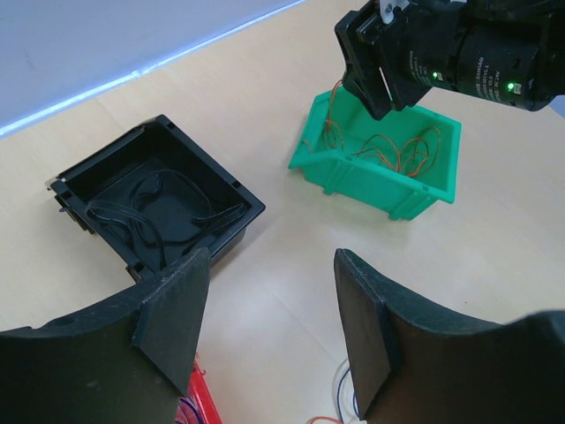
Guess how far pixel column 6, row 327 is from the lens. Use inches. Roughly 11.9 inches
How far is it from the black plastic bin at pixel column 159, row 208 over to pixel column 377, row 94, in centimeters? Roughly 25.0 centimeters
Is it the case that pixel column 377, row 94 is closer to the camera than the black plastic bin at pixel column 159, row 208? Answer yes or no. Yes
